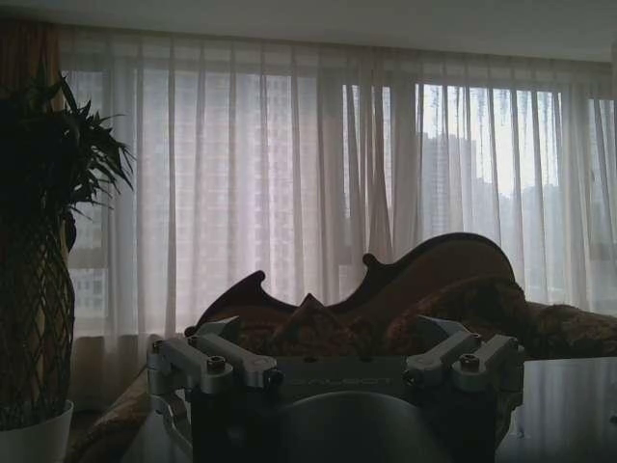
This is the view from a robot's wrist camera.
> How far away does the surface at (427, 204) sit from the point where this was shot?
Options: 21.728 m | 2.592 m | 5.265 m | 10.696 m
2.592 m
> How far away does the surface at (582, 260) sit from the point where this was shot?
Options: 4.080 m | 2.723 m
2.723 m
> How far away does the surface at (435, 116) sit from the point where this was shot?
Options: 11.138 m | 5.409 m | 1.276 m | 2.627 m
2.627 m
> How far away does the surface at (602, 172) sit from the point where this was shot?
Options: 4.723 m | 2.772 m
2.772 m
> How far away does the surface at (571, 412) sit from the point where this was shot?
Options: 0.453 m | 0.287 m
0.453 m
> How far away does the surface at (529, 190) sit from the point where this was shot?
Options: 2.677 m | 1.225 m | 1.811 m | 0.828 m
2.677 m
